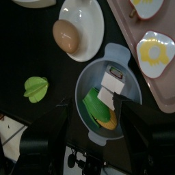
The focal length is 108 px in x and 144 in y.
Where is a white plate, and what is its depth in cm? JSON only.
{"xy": [91, 27], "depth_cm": 22.7}
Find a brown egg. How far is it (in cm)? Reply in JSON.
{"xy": [65, 35], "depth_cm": 21.2}
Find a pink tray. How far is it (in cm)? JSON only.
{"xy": [161, 85], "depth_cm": 21.1}
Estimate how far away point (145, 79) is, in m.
0.207
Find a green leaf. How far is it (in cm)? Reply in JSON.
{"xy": [34, 87], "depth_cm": 29.5}
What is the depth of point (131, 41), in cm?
20.0
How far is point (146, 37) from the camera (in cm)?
18.2
